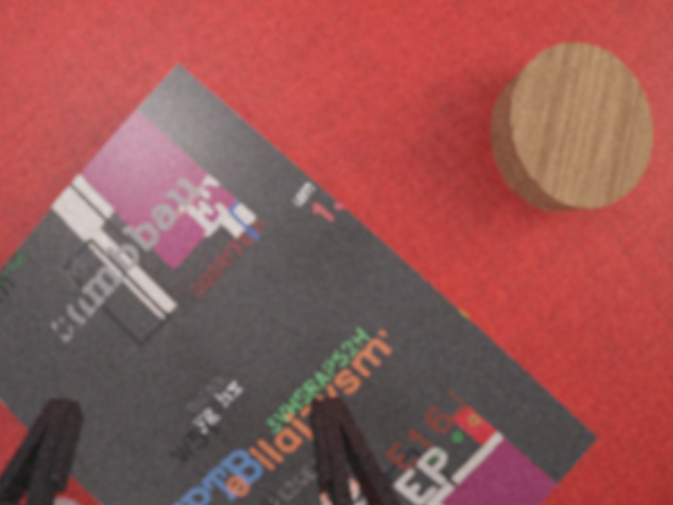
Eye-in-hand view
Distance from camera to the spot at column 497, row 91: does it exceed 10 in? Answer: no
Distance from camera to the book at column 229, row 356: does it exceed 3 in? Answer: yes
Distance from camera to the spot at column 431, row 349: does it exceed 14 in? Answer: no
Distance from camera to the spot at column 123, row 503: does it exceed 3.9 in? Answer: yes
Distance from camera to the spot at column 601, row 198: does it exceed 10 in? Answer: no
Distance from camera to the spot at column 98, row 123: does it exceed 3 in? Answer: yes
